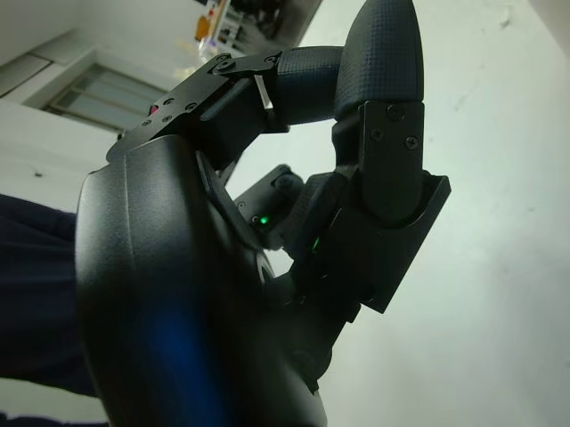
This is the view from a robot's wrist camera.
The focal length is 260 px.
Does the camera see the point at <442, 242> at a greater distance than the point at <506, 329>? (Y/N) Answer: Y
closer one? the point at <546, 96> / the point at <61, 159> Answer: the point at <546, 96>
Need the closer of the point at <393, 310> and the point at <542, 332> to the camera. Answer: the point at <542, 332>
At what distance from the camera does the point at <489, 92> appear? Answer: 0.195 m
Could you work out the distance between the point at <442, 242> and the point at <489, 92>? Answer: 0.117 m
